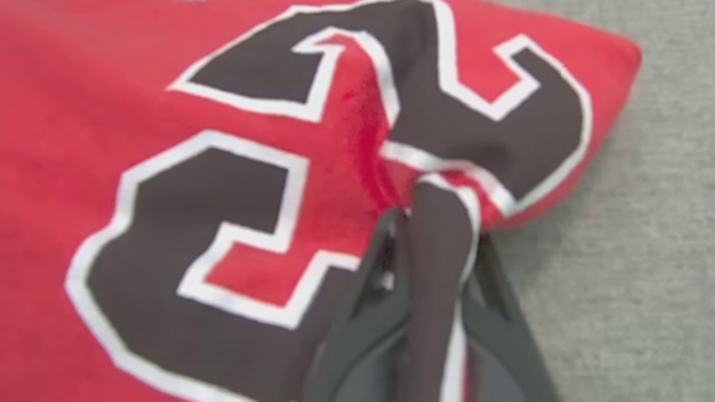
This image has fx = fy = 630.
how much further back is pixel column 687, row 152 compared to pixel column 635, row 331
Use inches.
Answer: 0.8 inches
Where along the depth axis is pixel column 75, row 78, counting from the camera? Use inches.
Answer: 5.4 inches
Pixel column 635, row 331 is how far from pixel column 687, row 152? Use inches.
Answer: 1.8 inches
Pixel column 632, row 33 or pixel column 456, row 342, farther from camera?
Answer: pixel column 632, row 33
